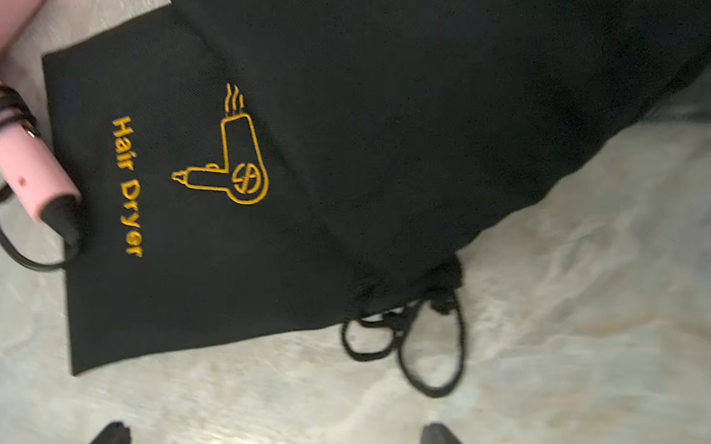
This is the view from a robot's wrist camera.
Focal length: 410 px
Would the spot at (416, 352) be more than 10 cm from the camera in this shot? yes
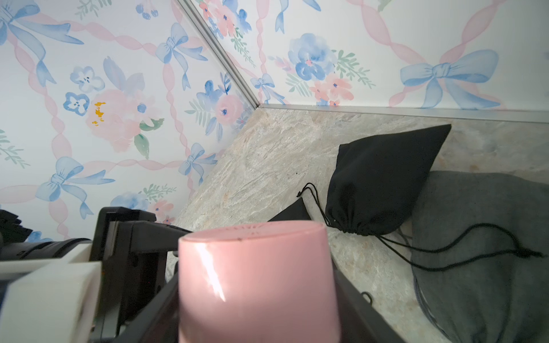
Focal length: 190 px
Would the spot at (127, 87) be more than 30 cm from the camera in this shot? yes
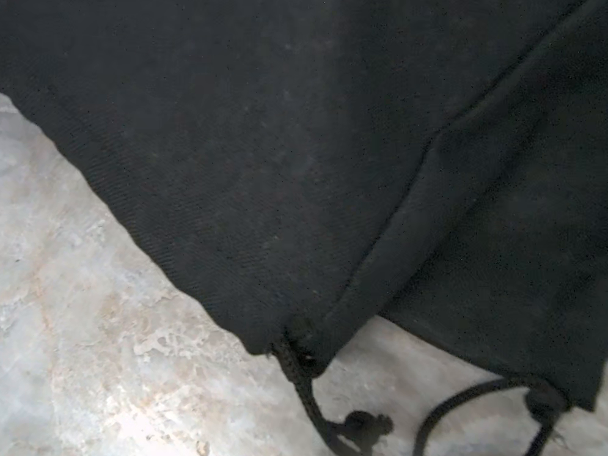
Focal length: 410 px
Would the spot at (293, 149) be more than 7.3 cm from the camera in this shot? yes
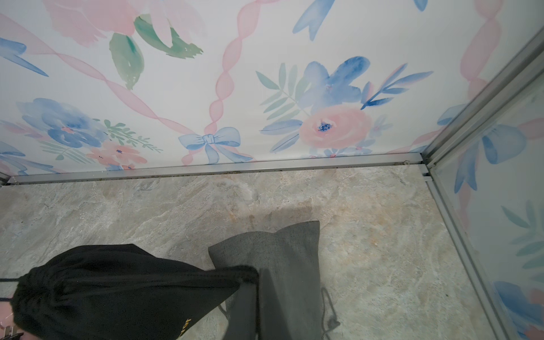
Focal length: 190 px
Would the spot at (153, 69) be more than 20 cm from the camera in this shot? yes
